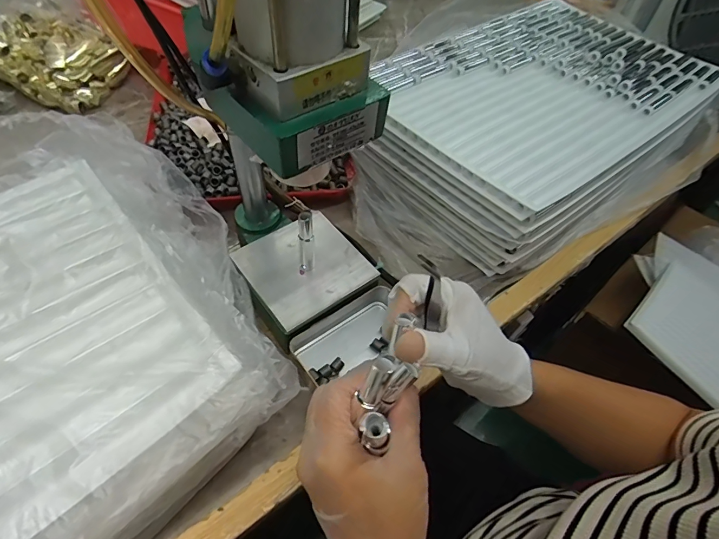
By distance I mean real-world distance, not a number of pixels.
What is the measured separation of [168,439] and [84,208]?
24.9cm

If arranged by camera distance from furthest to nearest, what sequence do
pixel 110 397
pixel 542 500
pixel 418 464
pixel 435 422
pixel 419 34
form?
pixel 419 34 > pixel 435 422 > pixel 542 500 > pixel 110 397 > pixel 418 464

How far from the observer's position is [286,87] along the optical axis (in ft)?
0.789

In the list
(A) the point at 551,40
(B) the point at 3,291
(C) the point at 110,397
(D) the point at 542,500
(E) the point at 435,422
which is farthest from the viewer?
(A) the point at 551,40

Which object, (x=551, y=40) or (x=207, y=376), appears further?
(x=551, y=40)

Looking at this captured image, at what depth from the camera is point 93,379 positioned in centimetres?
28.2

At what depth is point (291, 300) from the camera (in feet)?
1.391

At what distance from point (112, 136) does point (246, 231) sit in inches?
7.11

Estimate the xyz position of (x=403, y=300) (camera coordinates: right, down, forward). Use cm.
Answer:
(3.1, 2.1, 28.3)

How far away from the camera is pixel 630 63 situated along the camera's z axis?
584 mm

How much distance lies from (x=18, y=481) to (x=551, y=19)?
0.879 metres

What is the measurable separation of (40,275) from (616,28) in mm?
853

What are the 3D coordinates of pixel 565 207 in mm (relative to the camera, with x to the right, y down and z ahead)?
(228, -68, 449)

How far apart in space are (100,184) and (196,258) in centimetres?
11.4

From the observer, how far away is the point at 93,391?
0.279 metres

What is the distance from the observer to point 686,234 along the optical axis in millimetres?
966

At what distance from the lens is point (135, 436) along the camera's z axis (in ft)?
0.871

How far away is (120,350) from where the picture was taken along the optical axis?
0.978 feet

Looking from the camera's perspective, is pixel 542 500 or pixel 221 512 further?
pixel 542 500

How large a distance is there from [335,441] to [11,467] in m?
0.202

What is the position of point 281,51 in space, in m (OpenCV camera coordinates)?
(-0.045, -0.125, 0.234)

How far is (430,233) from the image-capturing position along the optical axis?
0.541 meters

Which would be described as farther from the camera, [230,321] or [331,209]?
[331,209]
